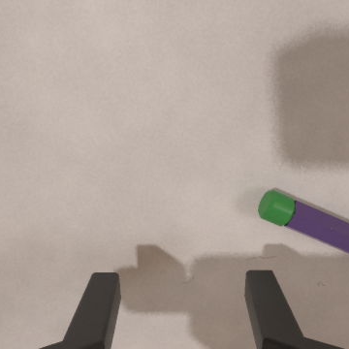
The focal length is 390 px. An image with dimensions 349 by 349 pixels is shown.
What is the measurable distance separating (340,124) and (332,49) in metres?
0.023

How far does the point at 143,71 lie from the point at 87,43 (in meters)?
0.018

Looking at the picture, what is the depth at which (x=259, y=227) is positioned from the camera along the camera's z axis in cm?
13.8

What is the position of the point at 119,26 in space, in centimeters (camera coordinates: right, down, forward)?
(-1.5, -4.2, 11.2)

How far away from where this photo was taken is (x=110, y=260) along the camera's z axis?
0.479 ft

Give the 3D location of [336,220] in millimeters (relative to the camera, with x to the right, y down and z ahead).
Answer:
(53, 15, 128)

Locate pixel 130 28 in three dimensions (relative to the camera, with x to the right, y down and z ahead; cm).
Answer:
(-1.2, -4.1, 11.2)

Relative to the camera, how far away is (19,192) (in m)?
0.136

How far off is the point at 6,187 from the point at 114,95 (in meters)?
0.050

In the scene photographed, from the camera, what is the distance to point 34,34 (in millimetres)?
114

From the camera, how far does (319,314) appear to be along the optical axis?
0.503 feet

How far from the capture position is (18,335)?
6.45 inches

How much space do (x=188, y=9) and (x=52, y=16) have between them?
0.038 metres

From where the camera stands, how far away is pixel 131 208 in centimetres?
13.6

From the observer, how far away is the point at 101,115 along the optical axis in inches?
4.84

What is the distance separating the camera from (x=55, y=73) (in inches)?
4.65
